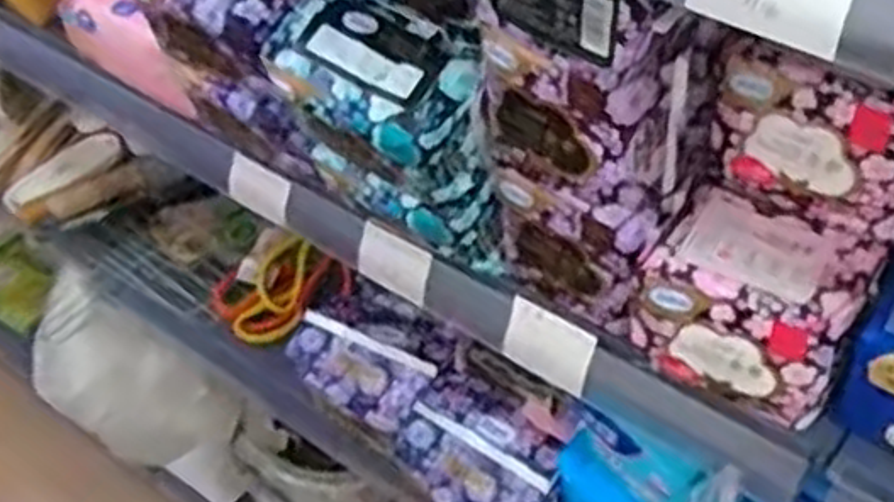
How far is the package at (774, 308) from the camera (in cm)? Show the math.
Edges: (641, 266), (842, 349)
True size: about 13.8 cm
Size in the image = sqrt((842 - 641)^2 + (349 - 266)^2) = 217 px
Focal length: about 1050 px
Distance = focal length * true size / size in the image = 1050 * 13.8 / 217 = 66.8 cm
